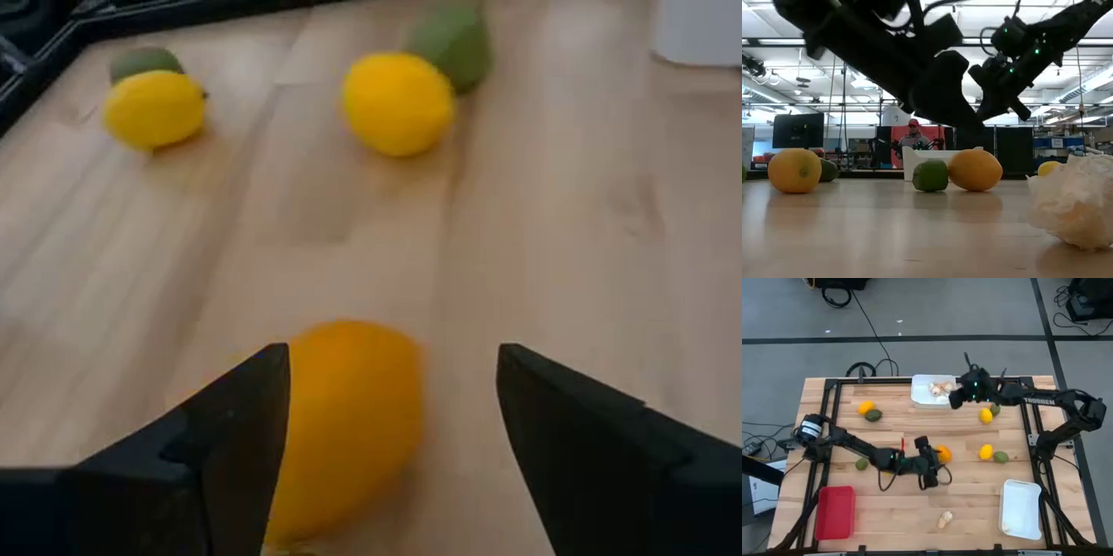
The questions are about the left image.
[request] The orange fruit seen at [341, 416] within 8 centimetres of the fingers' ends?
A. Yes
B. No
[reply] A
